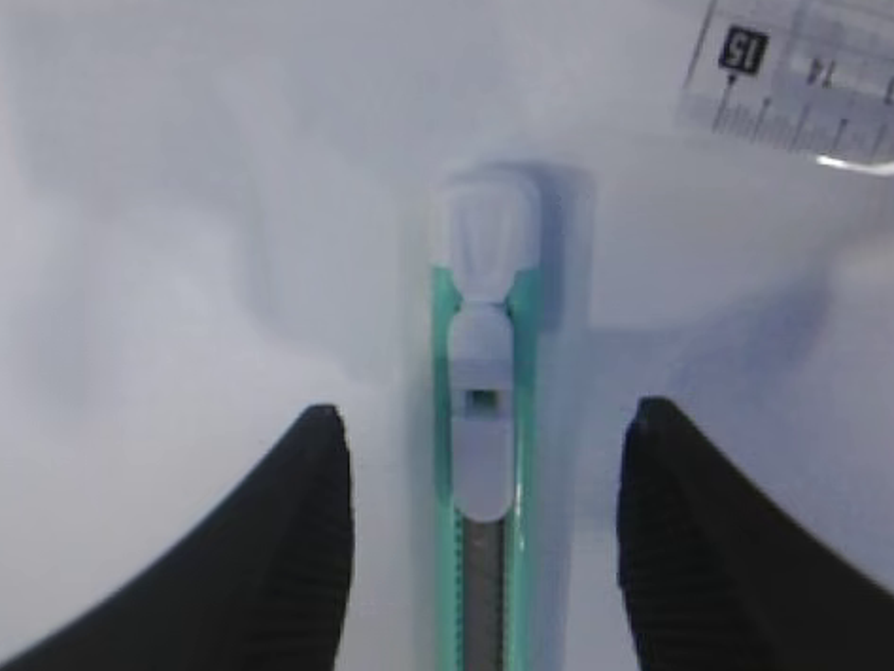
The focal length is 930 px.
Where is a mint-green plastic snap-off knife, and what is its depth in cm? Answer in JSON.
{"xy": [486, 242], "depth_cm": 13.0}
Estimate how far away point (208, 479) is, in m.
0.15
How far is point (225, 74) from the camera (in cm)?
13.4
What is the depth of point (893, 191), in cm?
13.2
